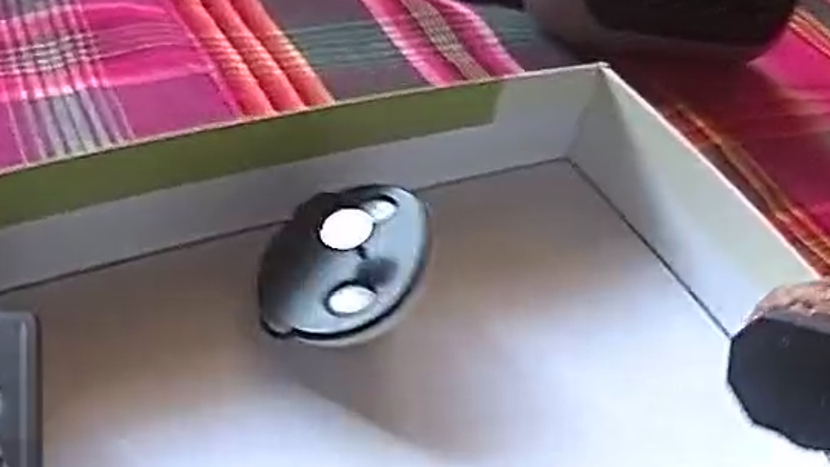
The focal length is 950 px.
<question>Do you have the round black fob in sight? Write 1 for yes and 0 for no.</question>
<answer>1</answer>
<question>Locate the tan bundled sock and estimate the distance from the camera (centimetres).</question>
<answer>not in view</answer>
